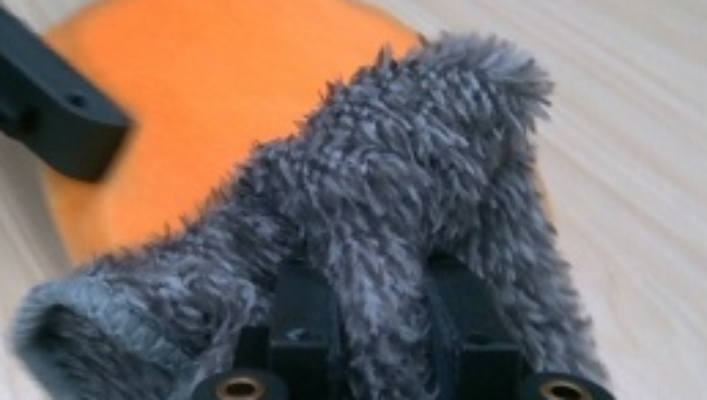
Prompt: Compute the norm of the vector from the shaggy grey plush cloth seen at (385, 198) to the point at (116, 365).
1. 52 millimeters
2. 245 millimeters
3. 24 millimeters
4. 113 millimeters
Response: 1

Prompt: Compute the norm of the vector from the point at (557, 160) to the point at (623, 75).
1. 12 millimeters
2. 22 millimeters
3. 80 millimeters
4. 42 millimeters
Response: 3

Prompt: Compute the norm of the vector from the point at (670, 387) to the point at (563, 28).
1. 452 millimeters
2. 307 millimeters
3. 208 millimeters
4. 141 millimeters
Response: 3

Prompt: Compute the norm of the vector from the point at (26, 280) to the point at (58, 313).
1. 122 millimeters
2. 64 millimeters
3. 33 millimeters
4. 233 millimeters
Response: 1

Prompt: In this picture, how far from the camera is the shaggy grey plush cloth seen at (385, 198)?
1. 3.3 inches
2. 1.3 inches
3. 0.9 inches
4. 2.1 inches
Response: 1

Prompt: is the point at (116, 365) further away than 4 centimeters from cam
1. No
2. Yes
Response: 2

